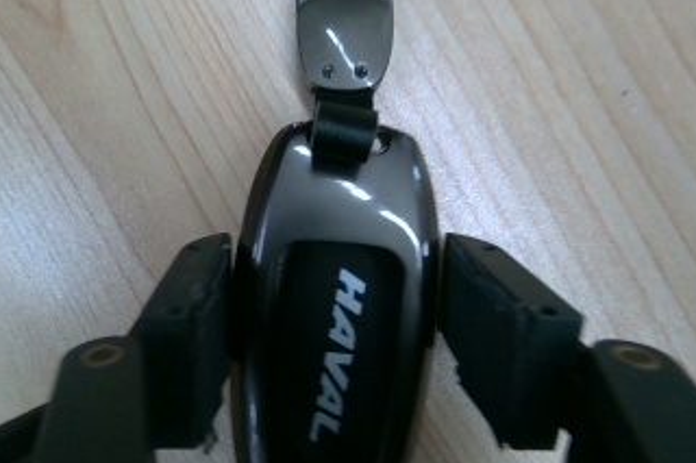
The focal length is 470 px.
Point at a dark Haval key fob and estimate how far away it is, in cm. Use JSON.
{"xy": [338, 248], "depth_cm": 7.8}
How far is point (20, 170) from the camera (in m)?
0.111
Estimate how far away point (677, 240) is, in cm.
10.7
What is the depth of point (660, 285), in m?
0.107
